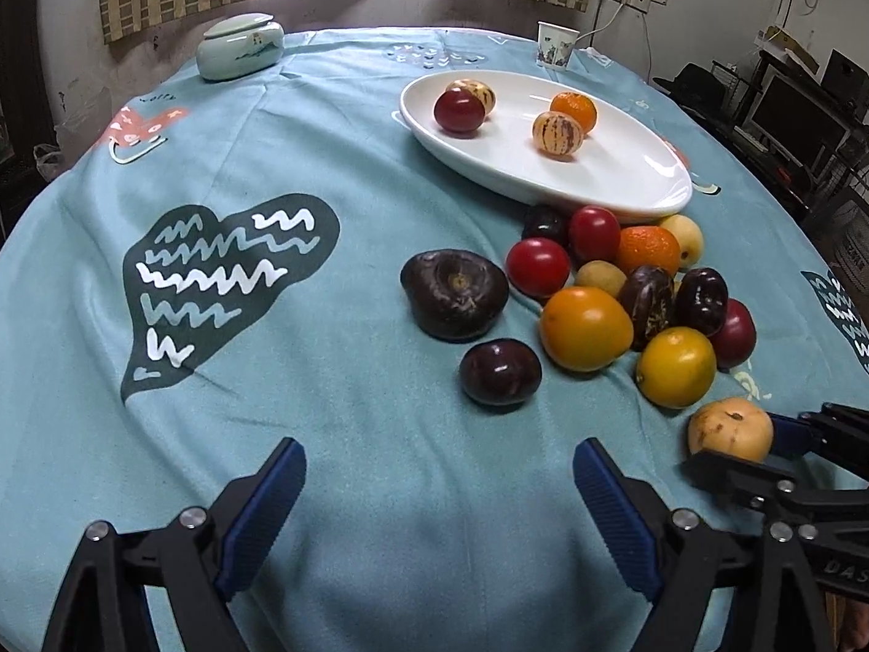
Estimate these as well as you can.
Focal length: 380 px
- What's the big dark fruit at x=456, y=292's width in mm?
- 46 mm
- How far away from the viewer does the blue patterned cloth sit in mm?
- 168 mm
